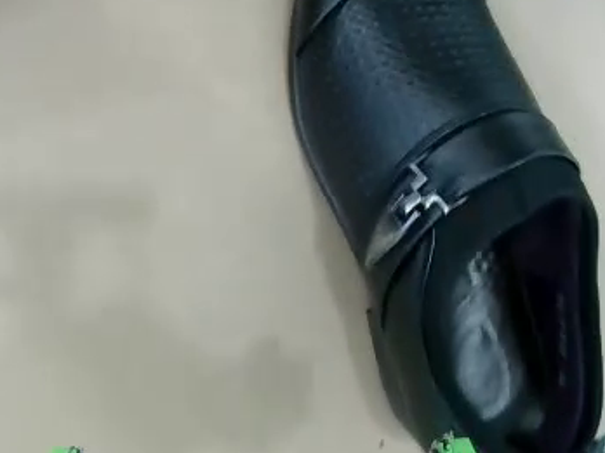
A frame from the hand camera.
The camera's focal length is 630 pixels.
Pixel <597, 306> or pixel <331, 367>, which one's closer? pixel <597, 306>
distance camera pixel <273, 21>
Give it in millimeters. 271
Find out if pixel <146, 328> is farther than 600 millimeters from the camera no
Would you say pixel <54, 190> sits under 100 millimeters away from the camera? no
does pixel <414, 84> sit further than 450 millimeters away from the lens no
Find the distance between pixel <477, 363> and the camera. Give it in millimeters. 222
